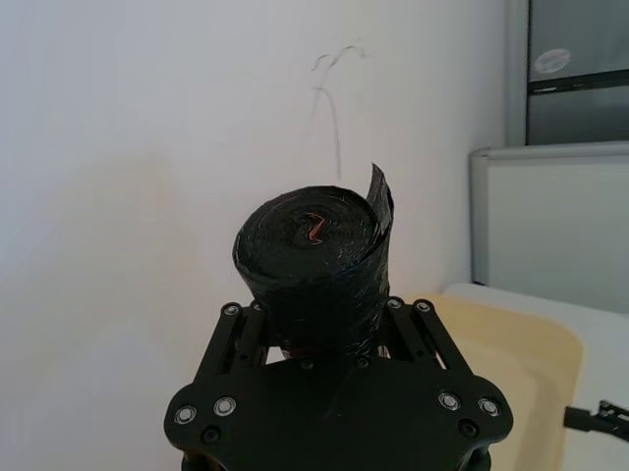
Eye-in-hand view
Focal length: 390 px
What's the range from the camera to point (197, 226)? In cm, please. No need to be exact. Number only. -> 32
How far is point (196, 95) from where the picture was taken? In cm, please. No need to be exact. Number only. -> 31
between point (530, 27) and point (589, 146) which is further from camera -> point (530, 27)
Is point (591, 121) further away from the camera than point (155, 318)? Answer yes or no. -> yes
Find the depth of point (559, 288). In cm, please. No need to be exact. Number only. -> 80
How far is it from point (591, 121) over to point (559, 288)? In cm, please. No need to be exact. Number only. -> 42
